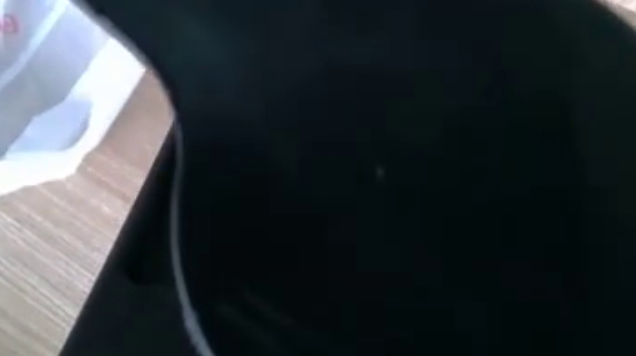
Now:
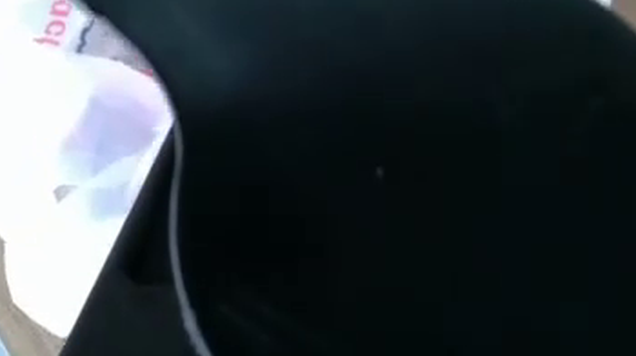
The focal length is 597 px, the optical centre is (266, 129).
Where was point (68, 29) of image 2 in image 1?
out of view
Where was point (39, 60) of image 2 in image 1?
out of view
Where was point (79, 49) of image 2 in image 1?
out of view
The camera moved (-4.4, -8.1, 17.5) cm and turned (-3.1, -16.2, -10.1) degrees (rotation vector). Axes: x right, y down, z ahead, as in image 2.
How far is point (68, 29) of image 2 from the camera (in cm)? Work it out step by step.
Match in image 1: out of view, so can't triangulate
Depth by eye: about 33.5 cm
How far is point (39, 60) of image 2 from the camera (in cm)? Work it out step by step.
Match in image 1: out of view, so can't triangulate
Depth by eye: about 30.5 cm
